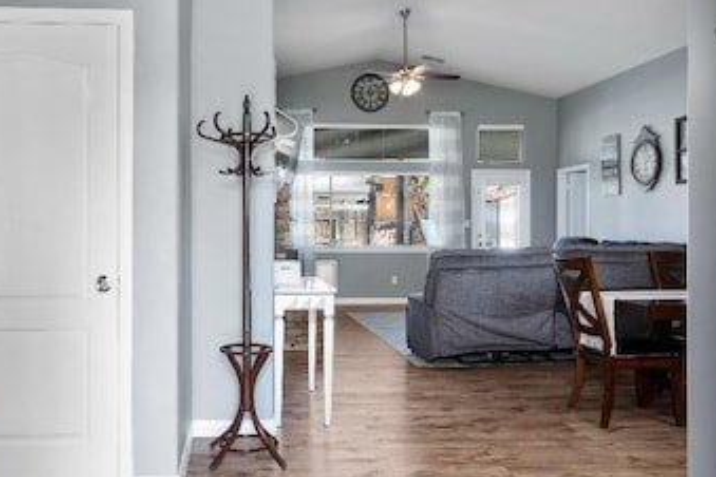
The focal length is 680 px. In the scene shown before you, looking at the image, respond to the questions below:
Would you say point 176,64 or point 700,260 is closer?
point 700,260

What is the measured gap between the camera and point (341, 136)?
393 inches

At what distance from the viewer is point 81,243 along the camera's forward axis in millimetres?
2666

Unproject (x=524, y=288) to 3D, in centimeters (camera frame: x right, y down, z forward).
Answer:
(127, 38, 548)

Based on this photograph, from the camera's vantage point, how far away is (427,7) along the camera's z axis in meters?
7.53

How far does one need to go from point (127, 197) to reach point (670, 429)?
10.4 ft

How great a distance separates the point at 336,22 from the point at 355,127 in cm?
253

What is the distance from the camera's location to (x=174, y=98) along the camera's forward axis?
283 cm

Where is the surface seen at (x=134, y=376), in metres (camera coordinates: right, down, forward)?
(-0.94, 0.58, 2.74)

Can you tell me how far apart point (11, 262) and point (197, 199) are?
3.71ft

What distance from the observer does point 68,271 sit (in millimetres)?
2659

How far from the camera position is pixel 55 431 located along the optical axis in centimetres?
268

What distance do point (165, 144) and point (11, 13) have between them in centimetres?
80

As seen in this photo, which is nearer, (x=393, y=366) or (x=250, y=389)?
(x=250, y=389)

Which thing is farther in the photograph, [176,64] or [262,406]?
[262,406]

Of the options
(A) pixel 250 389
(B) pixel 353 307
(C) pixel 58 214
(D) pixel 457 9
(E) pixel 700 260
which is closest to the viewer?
(E) pixel 700 260

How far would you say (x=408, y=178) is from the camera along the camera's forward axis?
10.2m

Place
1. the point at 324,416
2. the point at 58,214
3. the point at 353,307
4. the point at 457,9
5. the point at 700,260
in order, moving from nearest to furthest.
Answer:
the point at 700,260, the point at 58,214, the point at 324,416, the point at 457,9, the point at 353,307

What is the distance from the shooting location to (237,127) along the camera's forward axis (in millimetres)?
3625

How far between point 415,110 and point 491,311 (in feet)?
17.2

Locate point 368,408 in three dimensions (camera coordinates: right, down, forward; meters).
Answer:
(0.05, 1.05, 4.25)

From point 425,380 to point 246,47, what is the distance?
2.72m

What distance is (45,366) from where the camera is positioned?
265 centimetres
